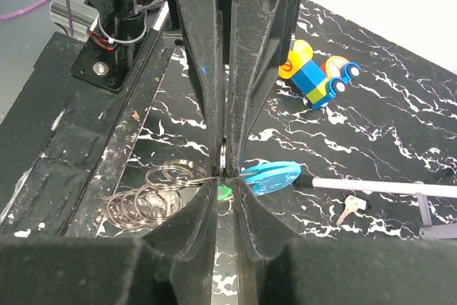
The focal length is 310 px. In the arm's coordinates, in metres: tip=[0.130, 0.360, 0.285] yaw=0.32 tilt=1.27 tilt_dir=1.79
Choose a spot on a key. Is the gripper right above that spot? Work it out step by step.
Key: at (353, 205)
Where the gripper would land: (225, 186)
Error right in the image: about 0.296 m
Error up in the image: about 0.061 m, after correcting for the viewing angle (in raw pixels, the point is below the landing spot)
Image right, in the arm's axes = (cos(yaw), sin(yaw)) = (cos(0.32), sin(0.32)) = (0.949, 0.315)
Image up, in the arm's axes = (-sin(yaw), cos(yaw)) = (-0.315, 0.949)
Move = error right * image right + error up * image up = 0.296 * (0.949, 0.315) + 0.061 * (-0.315, 0.949) = (0.262, 0.151) m
Goal = tip + move = (0.130, 0.360) + (0.262, 0.151) = (0.392, 0.511) m
Distance to move = sqrt(0.262^2 + 0.151^2) = 0.302 m
Lined up (within 0.02 m)? 0.302 >= 0.02, so no
